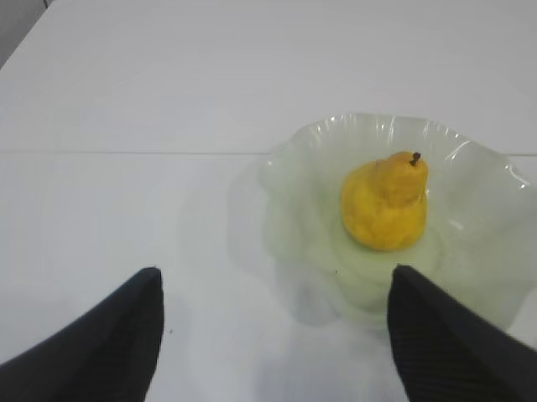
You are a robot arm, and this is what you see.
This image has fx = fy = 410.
Question: will need to grip the yellow pear at (386, 202), how wide is it
Answer: 6.8 cm

Question: How far is the yellow pear at (386, 202) from me, looking through this camera?
Answer: 30.5 cm

